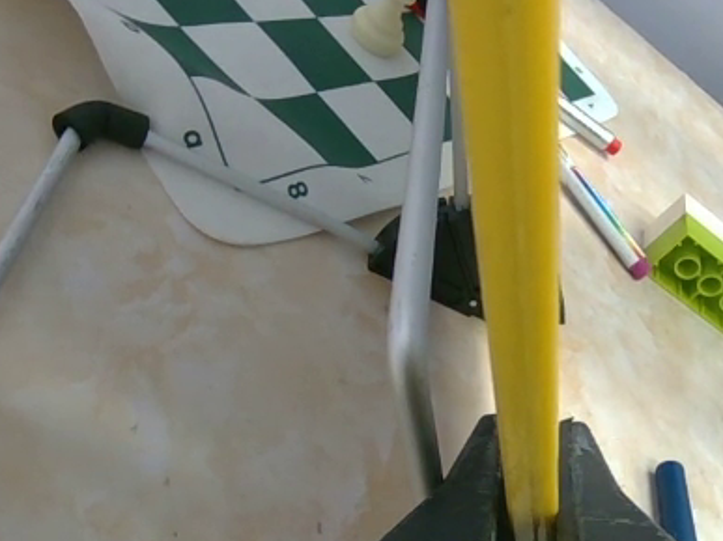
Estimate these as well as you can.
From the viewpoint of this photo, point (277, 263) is 0.263 m away.
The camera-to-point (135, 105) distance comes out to 0.274 m.
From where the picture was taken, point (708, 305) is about 0.390 m away.
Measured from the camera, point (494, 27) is 0.055 m away.
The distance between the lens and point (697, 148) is 0.539 m.
